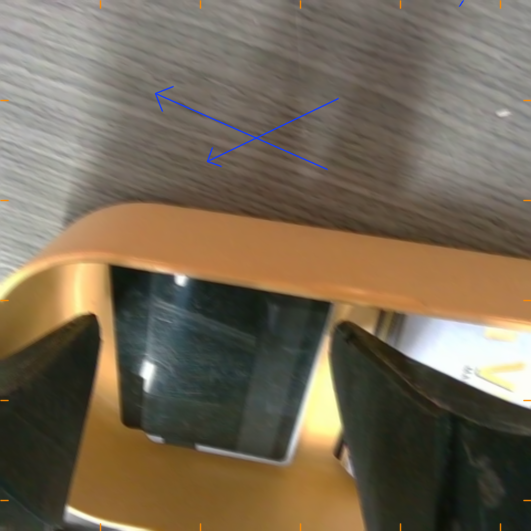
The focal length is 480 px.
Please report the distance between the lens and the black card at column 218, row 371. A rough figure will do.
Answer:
160 mm
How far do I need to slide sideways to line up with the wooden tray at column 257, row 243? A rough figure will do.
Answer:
Right by 12 mm
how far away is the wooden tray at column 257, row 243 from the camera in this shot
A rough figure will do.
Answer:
120 mm
